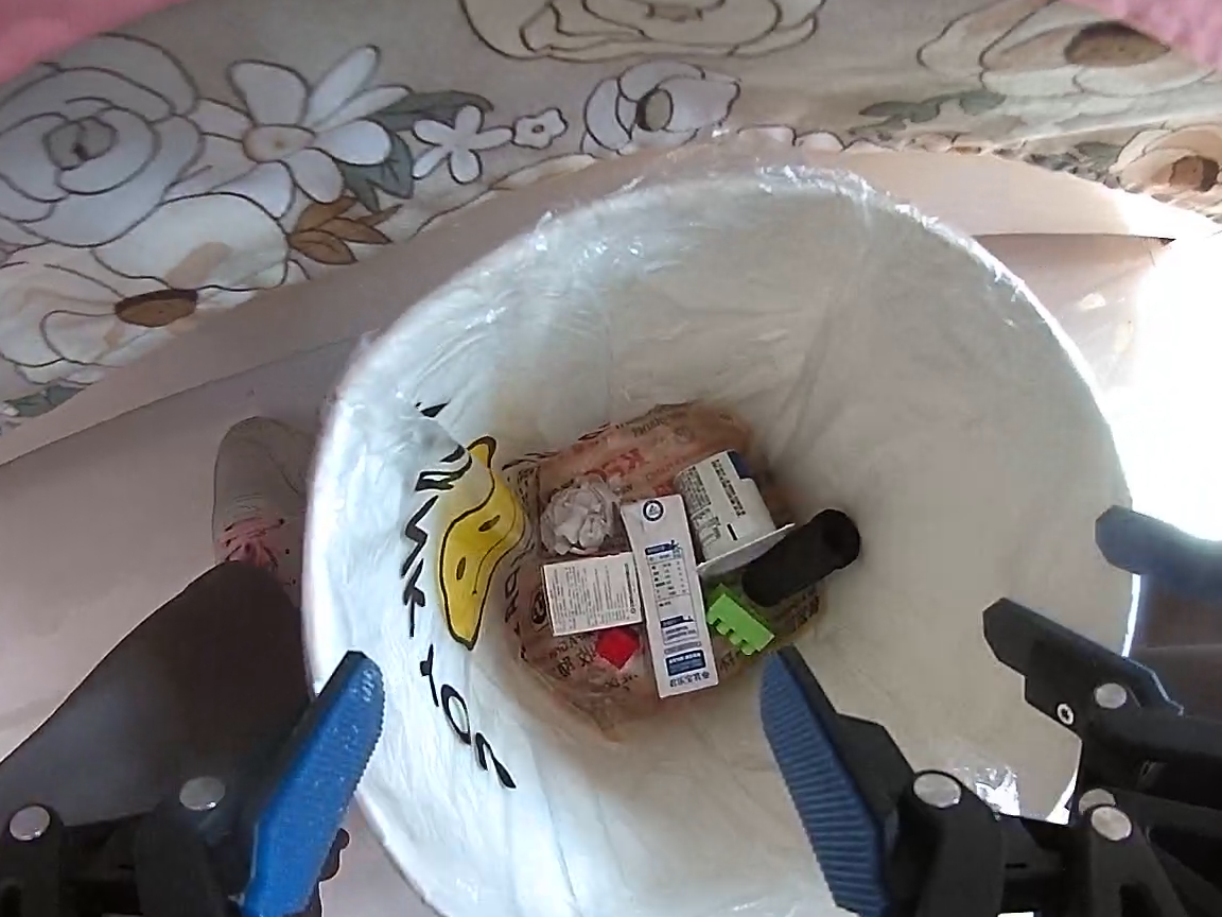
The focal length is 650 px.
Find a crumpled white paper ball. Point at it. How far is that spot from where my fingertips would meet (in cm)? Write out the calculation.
Where the fingertips would meet: pixel (576, 667), depth ≈ 13.1 cm
Crumpled white paper ball: pixel (578, 515), depth ≈ 38.7 cm
Forward = object depth − fingertip depth = 38.7 − 13.1 = 25.6 cm
Right of the fingertips ≈ 0.1 cm
Down from the fingertips ≈ -2.4 cm
Straight-line distance = √(forward² + right² + down²) = √(25.6² + 0.1² + (-2.4)²) = 25.7 cm
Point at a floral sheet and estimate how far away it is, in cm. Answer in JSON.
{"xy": [144, 195], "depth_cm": 10.5}
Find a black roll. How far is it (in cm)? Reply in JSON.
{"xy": [802, 555], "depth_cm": 35.7}
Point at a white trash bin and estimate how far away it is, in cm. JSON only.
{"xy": [940, 385], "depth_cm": 21.5}
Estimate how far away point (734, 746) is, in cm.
32.4
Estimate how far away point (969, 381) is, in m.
0.200
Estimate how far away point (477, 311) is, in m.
0.158
